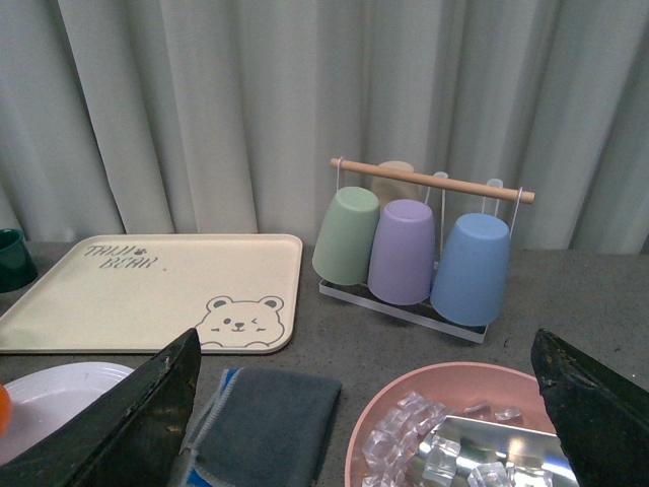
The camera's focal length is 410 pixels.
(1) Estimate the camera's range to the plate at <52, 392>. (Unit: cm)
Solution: about 40.2 centimeters
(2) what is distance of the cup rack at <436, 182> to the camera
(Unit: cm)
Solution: about 48.6 centimeters
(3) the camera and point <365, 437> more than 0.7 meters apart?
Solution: no
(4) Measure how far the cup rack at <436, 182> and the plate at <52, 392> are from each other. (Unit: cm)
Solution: about 47.4 centimeters
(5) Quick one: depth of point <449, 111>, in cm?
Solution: about 61.2 centimeters
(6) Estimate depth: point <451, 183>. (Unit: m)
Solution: about 0.478 meters
